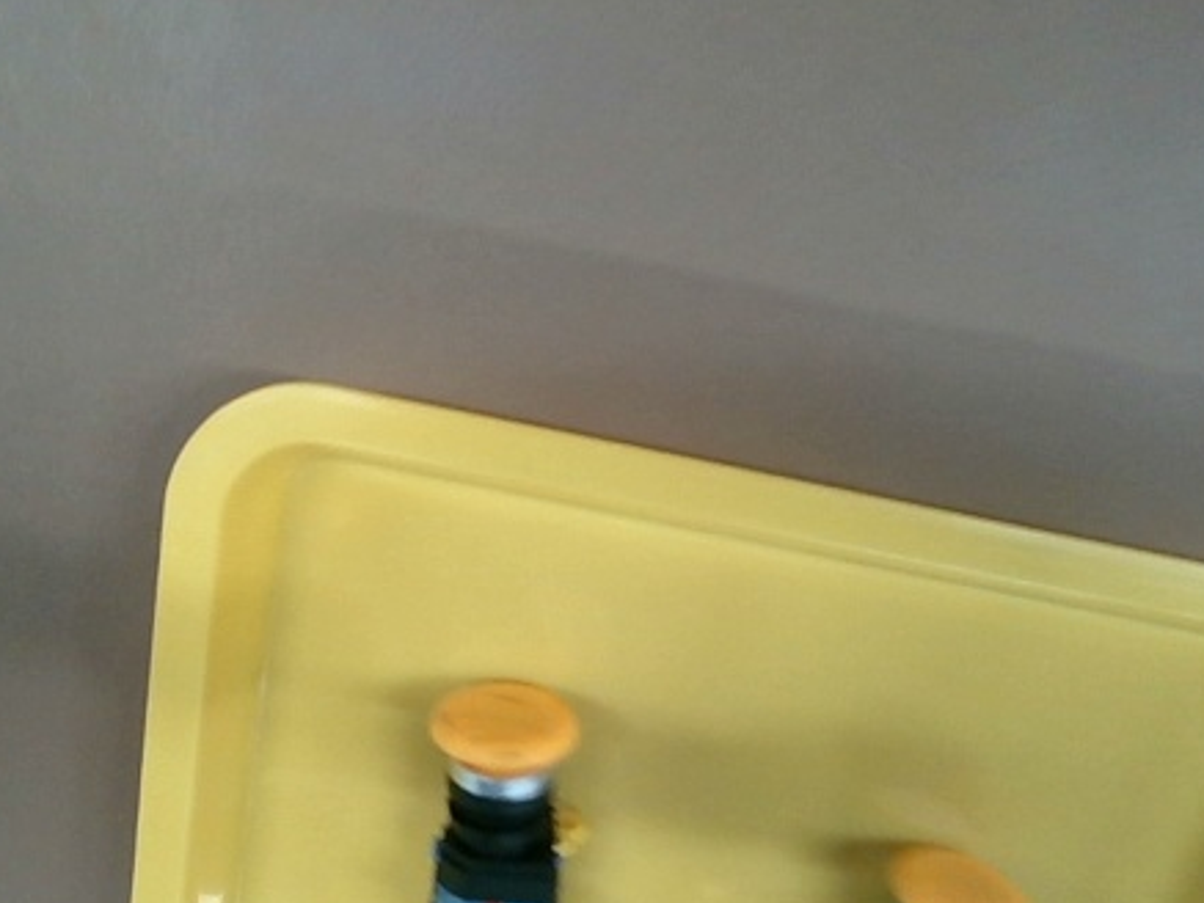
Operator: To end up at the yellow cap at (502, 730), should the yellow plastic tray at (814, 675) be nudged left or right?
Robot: left
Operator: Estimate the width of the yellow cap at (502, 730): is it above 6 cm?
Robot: No
